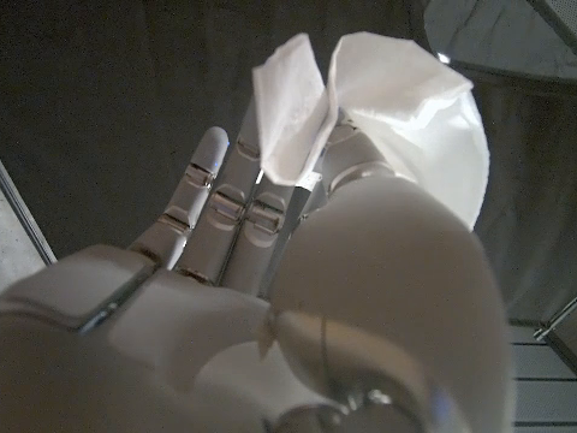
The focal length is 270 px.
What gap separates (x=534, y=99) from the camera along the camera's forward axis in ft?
1.860

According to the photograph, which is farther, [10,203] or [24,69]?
[10,203]

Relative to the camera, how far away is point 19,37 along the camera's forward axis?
413mm

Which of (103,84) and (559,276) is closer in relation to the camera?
(103,84)

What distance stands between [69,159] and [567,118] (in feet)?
3.363

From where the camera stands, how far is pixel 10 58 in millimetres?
427

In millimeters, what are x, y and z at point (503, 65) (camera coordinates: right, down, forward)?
(368, -242, 525)

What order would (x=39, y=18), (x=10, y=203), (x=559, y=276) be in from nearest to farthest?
(x=39, y=18), (x=10, y=203), (x=559, y=276)

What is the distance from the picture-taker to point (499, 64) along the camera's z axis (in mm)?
523

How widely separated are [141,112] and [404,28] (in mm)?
484

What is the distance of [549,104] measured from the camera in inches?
22.69

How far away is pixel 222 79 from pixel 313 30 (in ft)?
0.553

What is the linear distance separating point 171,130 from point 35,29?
0.254 m

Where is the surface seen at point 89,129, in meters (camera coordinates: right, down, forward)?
(-0.411, -0.166, 0.509)

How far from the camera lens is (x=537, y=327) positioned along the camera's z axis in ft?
3.329

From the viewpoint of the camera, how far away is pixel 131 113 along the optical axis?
499mm

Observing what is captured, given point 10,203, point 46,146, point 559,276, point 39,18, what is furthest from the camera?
point 559,276

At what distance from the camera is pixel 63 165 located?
0.549 m

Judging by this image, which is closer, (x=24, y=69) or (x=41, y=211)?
(x=24, y=69)

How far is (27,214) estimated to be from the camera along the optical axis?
0.617 meters

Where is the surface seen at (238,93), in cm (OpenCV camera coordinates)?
(-9.6, -21.2, 49.7)

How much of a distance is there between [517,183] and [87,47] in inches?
35.97

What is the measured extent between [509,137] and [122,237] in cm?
92.0
